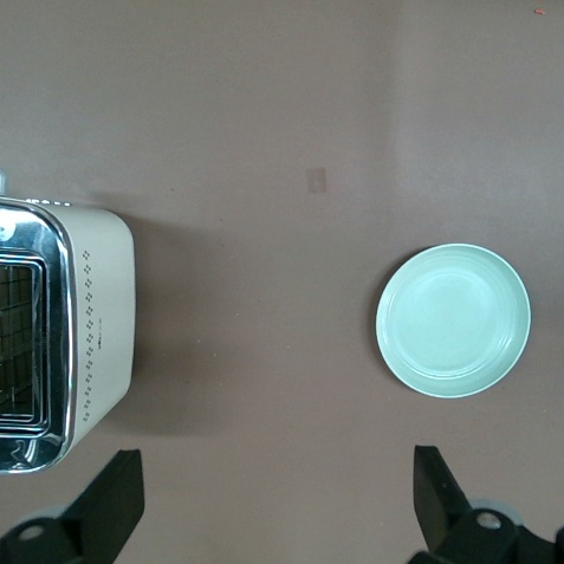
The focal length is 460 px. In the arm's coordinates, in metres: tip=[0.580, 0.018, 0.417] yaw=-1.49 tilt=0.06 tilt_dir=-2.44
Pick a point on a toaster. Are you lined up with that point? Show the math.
Toaster: at (34, 354)
Spot straight below the gripper: (290, 289)
Offset right in the image ≈ -0.224 m
Offset up in the image ≈ -0.024 m
Image right, in the arm's axes = (cos(yaw), sin(yaw)) = (cos(-1.49), sin(-1.49)) = (0.081, -0.997)
Image up, in the arm's axes = (-sin(yaw), cos(yaw)) = (0.997, 0.081)
Move = offset right · image right + offset up · image up = -0.224 · (0.081, -0.997) + (-0.024) · (0.997, 0.081) = (-0.042, 0.221) m
New position = tip + move = (0.580, 0.018) + (-0.042, 0.221) = (0.538, 0.239) m
Length of the move = √((-0.042)² + 0.221²) = 0.225 m
Lined up (within 0.02 m)? 0.225 ≥ 0.02, so no
